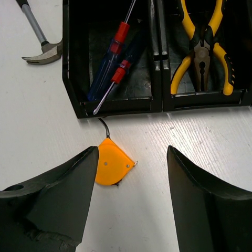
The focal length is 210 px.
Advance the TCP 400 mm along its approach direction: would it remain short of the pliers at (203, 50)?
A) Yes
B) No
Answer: B)
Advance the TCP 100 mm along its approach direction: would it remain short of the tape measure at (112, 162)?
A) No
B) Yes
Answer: A)
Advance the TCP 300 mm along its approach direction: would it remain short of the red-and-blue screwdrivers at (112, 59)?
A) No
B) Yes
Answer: A)
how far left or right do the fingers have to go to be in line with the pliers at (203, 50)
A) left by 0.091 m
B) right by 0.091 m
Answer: B)
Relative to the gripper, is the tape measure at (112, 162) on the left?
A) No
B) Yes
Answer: B)
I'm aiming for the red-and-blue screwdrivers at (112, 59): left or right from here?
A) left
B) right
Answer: A)
